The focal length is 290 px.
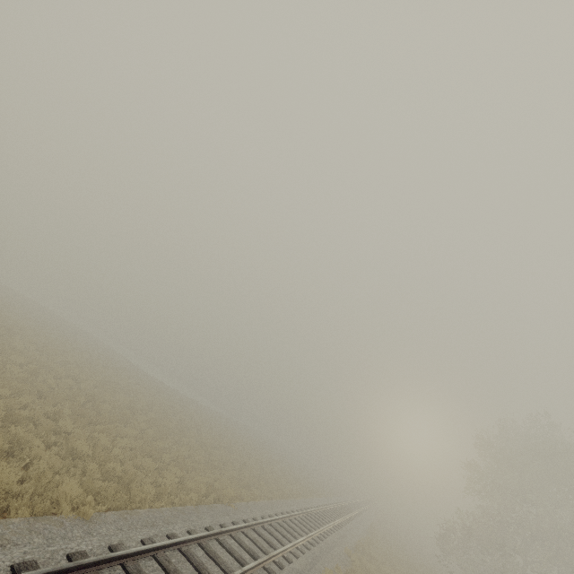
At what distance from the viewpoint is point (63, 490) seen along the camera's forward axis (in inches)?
297

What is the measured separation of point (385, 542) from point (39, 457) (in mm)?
33080

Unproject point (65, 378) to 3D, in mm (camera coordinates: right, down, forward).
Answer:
(-14179, 5838, 18406)

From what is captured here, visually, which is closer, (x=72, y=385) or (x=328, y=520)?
(x=72, y=385)

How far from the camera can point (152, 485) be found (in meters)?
11.4

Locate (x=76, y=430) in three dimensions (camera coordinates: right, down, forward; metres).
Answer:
(-8.83, 6.04, 12.05)

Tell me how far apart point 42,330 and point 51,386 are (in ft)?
56.0

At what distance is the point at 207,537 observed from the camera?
933 cm

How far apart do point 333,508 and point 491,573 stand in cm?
1407

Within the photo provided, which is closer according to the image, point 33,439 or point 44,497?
point 44,497

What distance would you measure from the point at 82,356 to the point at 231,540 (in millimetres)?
24173

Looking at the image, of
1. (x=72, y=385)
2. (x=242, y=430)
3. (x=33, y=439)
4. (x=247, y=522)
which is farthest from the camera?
(x=242, y=430)

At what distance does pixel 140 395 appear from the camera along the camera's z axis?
24.9 m

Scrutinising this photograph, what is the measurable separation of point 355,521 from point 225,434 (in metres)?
15.9

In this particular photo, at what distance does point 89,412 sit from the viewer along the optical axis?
1441 centimetres

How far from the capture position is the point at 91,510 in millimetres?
7410

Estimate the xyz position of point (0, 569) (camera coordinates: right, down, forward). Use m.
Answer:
(-4.79, 4.72, 4.80)

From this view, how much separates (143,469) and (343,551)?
13449 mm

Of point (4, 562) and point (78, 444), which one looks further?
point (78, 444)

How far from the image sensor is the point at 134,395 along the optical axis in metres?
24.3

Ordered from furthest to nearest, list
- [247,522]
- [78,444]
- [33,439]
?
[247,522] > [78,444] > [33,439]
